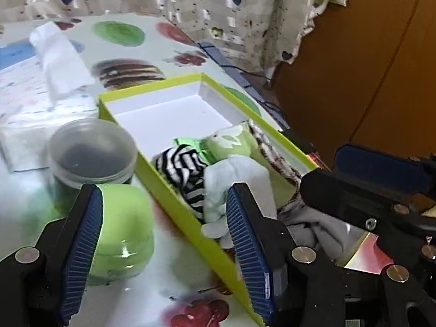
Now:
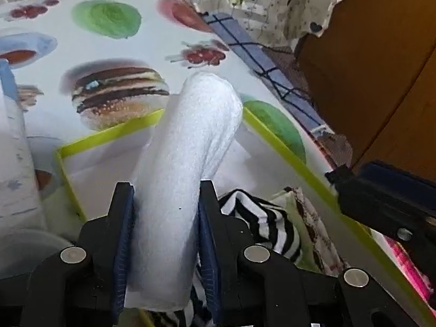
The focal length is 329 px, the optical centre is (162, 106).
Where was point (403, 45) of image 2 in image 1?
[364, 66]
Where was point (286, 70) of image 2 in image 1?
[260, 89]
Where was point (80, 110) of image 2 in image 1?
[106, 86]
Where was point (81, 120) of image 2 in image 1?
[107, 91]
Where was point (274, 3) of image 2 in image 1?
[250, 35]
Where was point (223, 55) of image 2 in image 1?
[204, 60]
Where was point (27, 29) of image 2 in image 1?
hidden
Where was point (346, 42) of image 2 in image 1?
[315, 68]
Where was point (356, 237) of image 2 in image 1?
[295, 158]
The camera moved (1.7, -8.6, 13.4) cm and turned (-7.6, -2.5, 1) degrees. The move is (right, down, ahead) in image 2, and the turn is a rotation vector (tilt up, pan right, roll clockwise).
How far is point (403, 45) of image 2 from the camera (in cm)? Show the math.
Same point in image 1: (364, 66)
Lens distortion: too large to triangulate
Depth ≈ 69.3 cm
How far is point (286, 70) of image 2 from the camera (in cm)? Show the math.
Same point in image 1: (260, 89)
Lens distortion: too large to triangulate
Depth ≈ 73.0 cm
